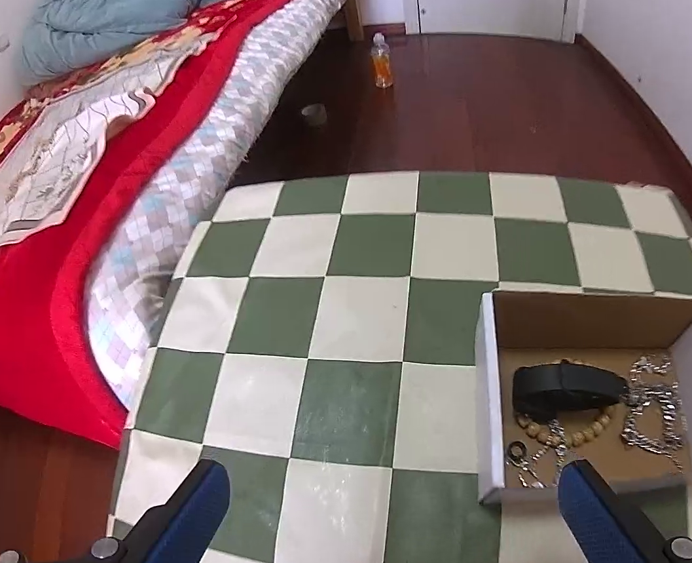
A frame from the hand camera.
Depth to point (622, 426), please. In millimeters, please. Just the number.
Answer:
230
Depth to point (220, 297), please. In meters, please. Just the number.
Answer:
0.373
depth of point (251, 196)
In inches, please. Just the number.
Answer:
18.1
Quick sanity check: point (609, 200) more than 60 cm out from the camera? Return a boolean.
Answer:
false
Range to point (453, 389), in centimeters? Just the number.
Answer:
27.8
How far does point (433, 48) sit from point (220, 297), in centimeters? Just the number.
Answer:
192.6
